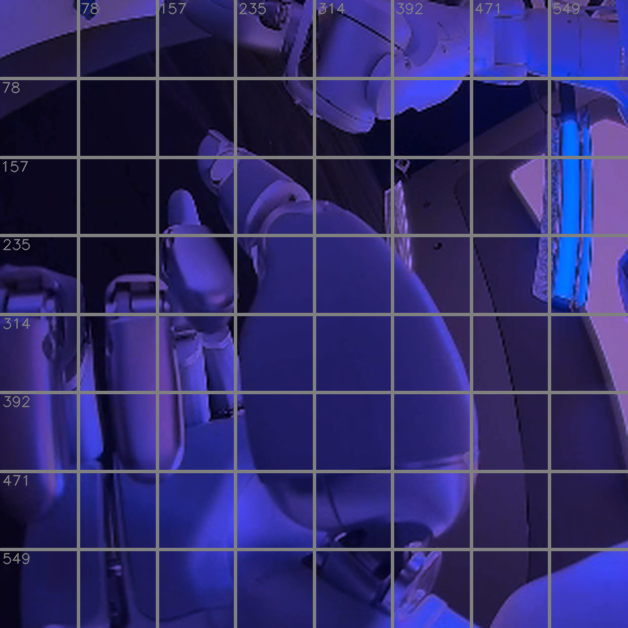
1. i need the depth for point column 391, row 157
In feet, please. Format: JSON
{"answer_ft": 9.0}
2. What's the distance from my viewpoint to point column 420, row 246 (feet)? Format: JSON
{"answer_ft": 7.5}
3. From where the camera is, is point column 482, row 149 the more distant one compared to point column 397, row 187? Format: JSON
{"answer": false}
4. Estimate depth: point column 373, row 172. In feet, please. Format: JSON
{"answer_ft": 9.4}
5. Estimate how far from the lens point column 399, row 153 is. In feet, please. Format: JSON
{"answer_ft": 8.9}
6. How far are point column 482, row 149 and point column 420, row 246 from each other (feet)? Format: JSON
{"answer_ft": 3.8}
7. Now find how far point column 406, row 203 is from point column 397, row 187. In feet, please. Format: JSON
{"answer_ft": 1.1}
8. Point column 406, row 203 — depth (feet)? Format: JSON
{"answer_ft": 8.8}
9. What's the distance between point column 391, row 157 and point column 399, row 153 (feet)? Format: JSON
{"answer_ft": 0.3}
